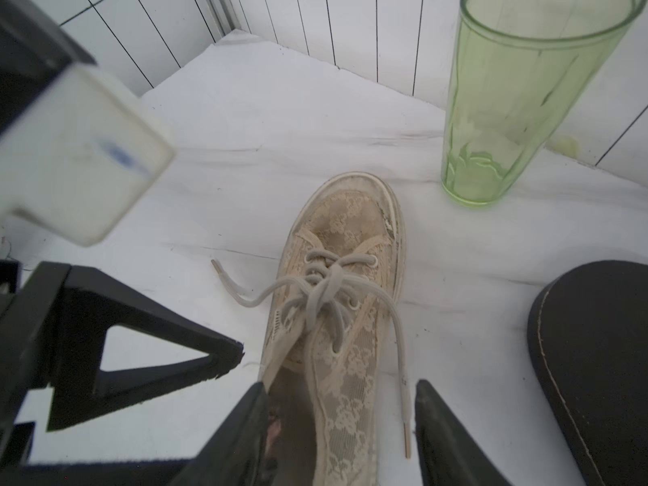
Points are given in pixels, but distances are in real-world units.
- distance pixel x=286, y=114 to pixel x=179, y=387: 31.2 centimetres
- pixel x=353, y=69 observed depth: 37.6 centimetres
- depth order pixel x=493, y=269 vs pixel x=286, y=114 - farther: pixel x=286, y=114
- nearer of pixel x=179, y=387 and pixel x=598, y=218: pixel x=179, y=387
- pixel x=38, y=444 or pixel x=511, y=363 farther away: pixel x=38, y=444
- Euclidean distance pixel x=493, y=269 to pixel x=353, y=69: 30.8 centimetres
